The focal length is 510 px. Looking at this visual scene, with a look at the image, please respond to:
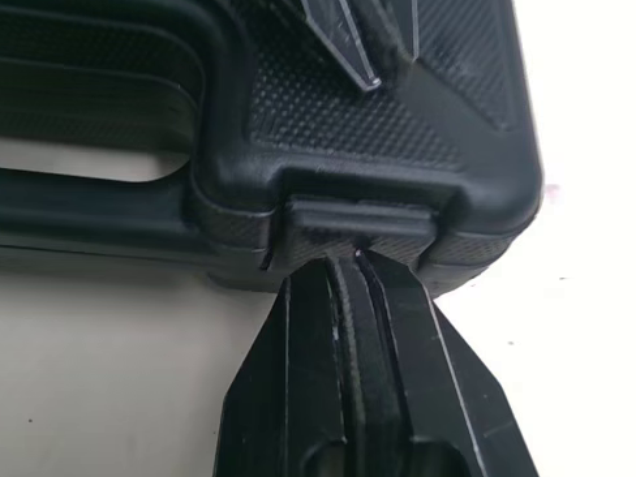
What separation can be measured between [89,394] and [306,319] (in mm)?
67

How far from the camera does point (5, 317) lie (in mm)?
114

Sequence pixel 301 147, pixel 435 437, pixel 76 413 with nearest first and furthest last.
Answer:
1. pixel 435 437
2. pixel 301 147
3. pixel 76 413

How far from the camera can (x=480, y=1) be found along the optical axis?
3.95 inches

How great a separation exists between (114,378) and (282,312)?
6.1 cm

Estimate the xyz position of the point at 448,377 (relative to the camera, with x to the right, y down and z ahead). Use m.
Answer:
(0.016, 0.017, 0.063)

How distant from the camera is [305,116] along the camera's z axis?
0.09 metres

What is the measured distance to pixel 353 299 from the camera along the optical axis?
0.241 feet

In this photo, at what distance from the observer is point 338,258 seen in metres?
0.08

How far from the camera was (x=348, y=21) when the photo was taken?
0.08 meters

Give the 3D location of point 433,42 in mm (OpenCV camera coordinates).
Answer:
(21, -37, 94)

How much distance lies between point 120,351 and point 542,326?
0.336ft

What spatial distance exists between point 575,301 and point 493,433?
0.294 feet

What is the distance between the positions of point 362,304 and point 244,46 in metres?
0.05

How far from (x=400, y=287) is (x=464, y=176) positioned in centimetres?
2.5

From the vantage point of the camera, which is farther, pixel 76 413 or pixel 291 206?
pixel 76 413

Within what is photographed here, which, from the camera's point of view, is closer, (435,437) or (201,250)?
(435,437)

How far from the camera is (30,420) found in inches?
4.27

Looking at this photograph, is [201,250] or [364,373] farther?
[201,250]

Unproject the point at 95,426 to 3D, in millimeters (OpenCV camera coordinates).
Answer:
(-47, 40, 110)

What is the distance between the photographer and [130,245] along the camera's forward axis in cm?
9.6

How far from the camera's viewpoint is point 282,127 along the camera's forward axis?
0.08 m

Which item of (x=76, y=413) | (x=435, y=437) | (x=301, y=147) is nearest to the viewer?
(x=435, y=437)
